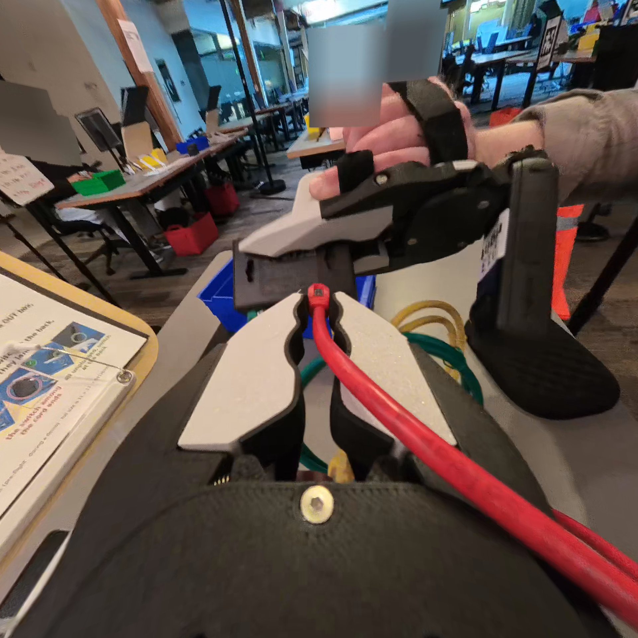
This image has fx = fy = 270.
The distance between the lens and pixel (x=79, y=377) is 24 cm.
Of pixel (x=399, y=496) and pixel (x=389, y=337), the lower depth value goes to pixel (x=399, y=496).
Pixel (x=75, y=198) and pixel (x=295, y=612) differ in depth, and the closer of them is pixel (x=295, y=612).
The depth gap between pixel (x=498, y=258) and the farther pixel (x=167, y=288) is 210 cm.
The actual distance between pixel (x=389, y=337) and pixel (x=295, y=612) is close to 7 cm.
